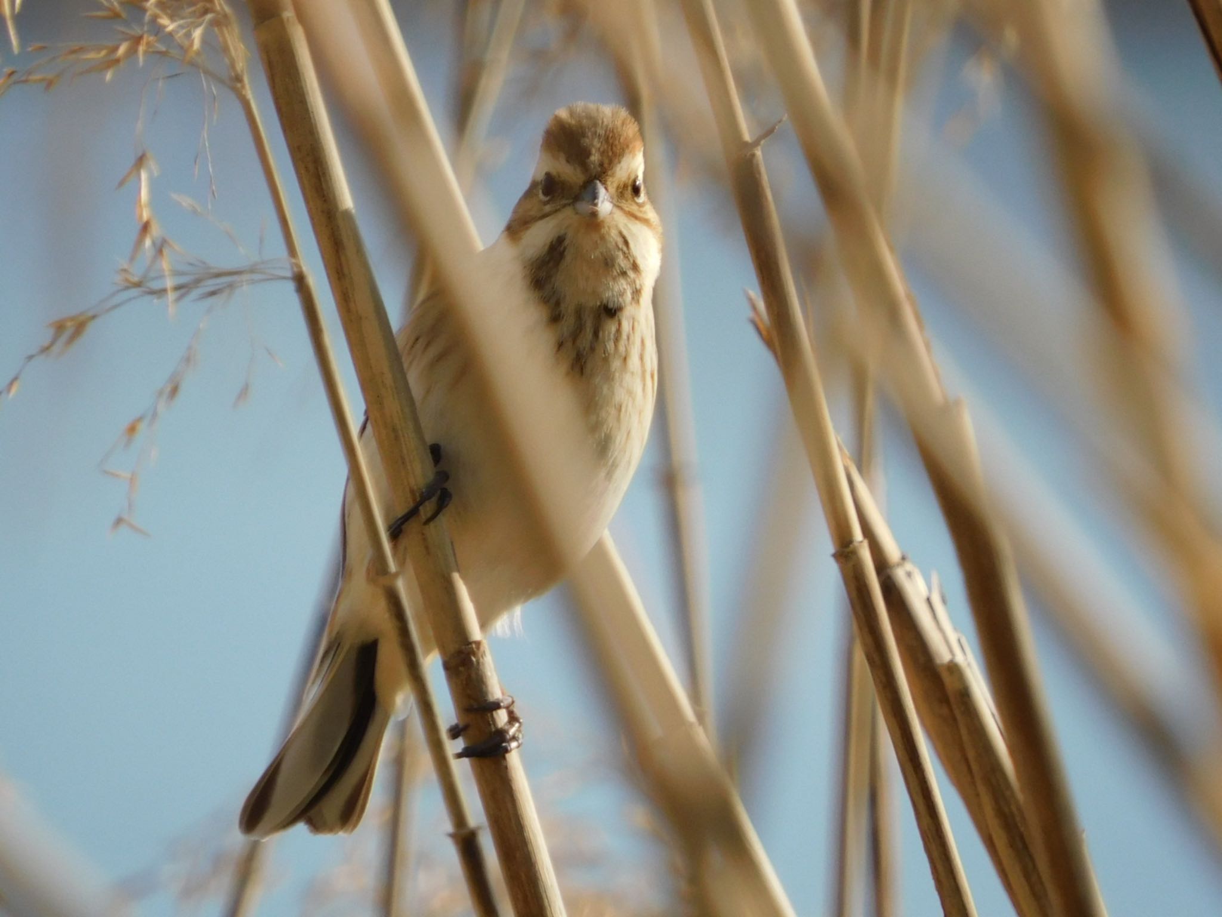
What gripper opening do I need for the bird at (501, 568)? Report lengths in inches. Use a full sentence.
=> Edge to edge, the bird at (501, 568) spans 1.8 in.
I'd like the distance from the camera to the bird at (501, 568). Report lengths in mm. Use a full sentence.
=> The bird at (501, 568) lies at roughly 348 mm from the camera.
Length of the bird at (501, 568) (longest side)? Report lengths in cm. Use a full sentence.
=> Taking its longest dimension, the bird at (501, 568) measures about 14.0 cm.
